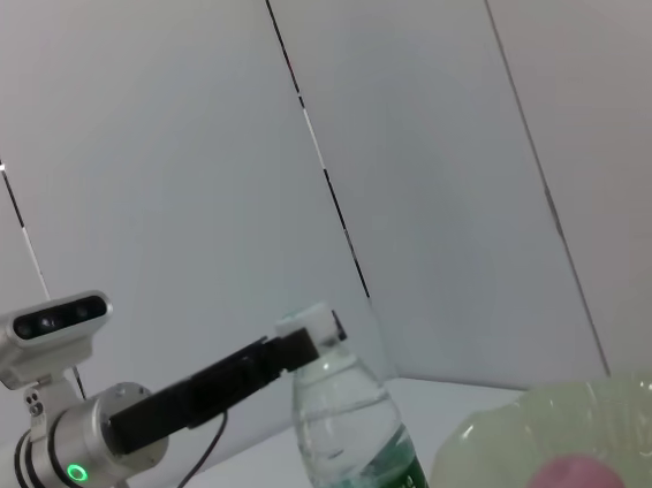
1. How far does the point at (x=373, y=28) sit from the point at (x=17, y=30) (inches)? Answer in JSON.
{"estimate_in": 17.4}
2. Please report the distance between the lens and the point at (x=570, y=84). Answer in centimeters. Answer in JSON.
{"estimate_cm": 59.8}
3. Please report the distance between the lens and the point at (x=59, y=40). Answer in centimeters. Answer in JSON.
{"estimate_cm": 89.4}
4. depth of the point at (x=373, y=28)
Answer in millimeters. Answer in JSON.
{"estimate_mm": 808}
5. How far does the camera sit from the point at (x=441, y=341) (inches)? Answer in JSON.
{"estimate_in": 35.4}
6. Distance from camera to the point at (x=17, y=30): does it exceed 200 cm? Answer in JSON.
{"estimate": false}
